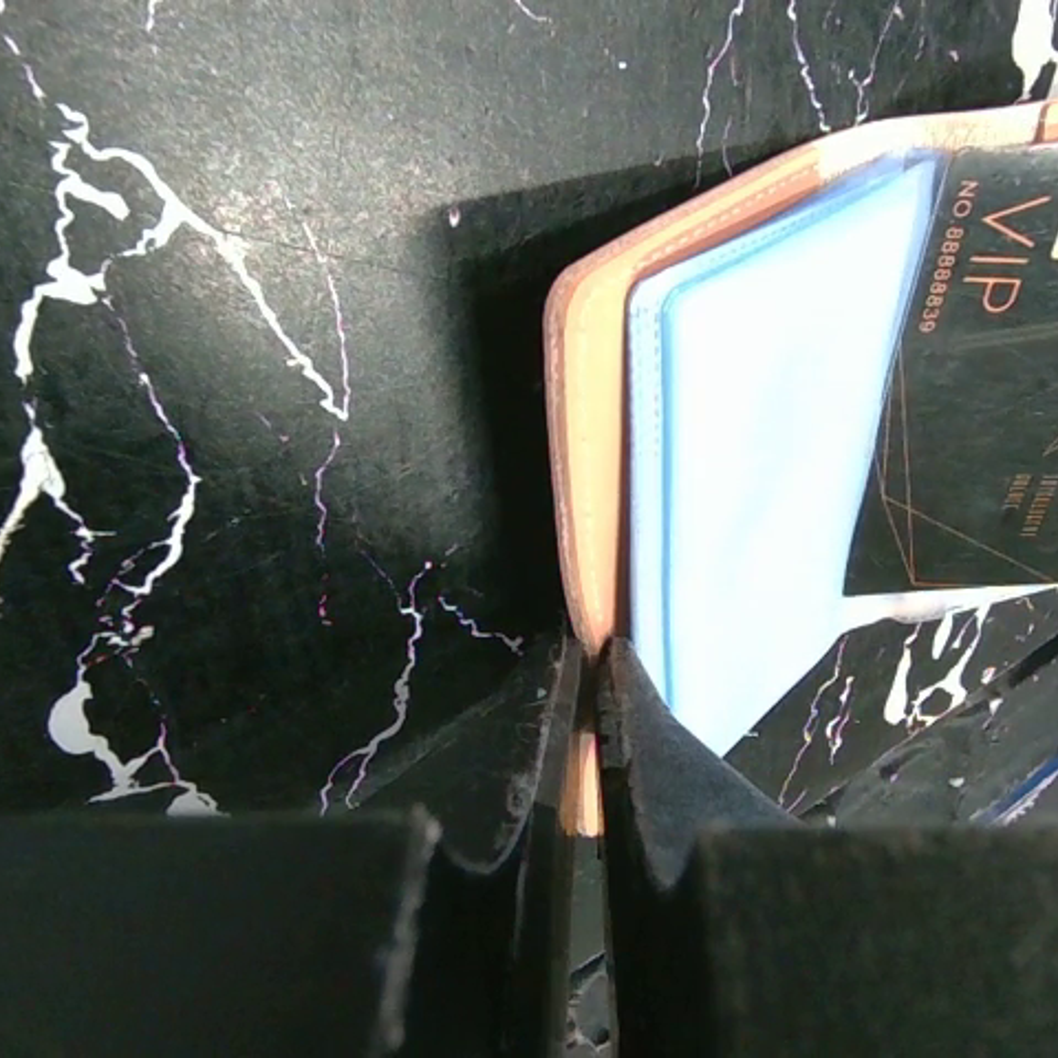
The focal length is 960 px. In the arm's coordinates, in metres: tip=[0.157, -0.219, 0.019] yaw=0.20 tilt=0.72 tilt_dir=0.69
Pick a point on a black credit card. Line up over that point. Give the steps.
Black credit card: pixel (1028, 375)
Spot straight below the gripper: (560, 631)
Offset right in the picture ≈ 0.084 m
Offset up in the picture ≈ 0.031 m
Picture right, in the arm's axes = (cos(yaw), sin(yaw)) = (cos(0.20), sin(0.20)) = (0.980, 0.199)
Picture up, in the arm's axes = (-sin(yaw), cos(yaw)) = (-0.199, 0.980)
Move = offset right × picture right + offset up × picture up = 0.084 × (0.980, 0.199) + 0.031 × (-0.199, 0.980) = (0.076, 0.047) m
Goal = tip + move = (0.157, -0.219) + (0.076, 0.047) = (0.233, -0.172) m
Distance to move = √(0.076² + 0.047²) = 0.089 m
Lined up before the move (within 0.02 m)? 0.089 ≥ 0.02, so no
